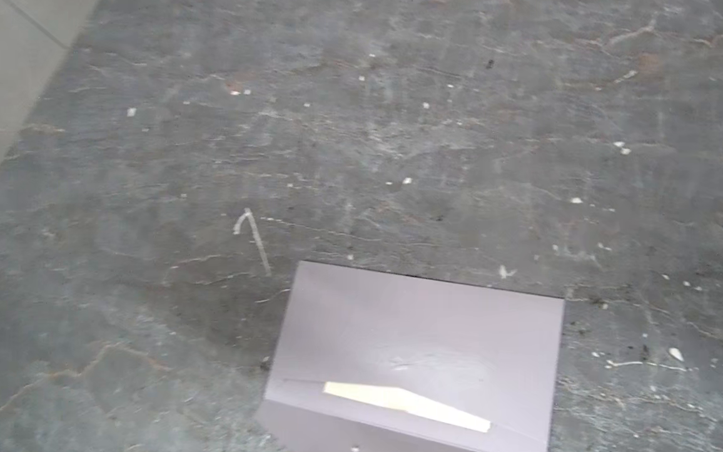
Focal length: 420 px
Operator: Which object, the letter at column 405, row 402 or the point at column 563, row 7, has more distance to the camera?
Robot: The more distant is the point at column 563, row 7.
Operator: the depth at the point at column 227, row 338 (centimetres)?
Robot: Its depth is about 37.3 cm.
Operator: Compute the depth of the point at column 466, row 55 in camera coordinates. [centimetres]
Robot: Roughly 39.2 cm from the viewpoint.
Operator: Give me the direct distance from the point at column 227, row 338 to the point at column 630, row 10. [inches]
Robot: ~16.9 in
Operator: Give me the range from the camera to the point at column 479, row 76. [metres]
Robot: Depth: 0.379 m.
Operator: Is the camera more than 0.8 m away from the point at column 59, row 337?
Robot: no
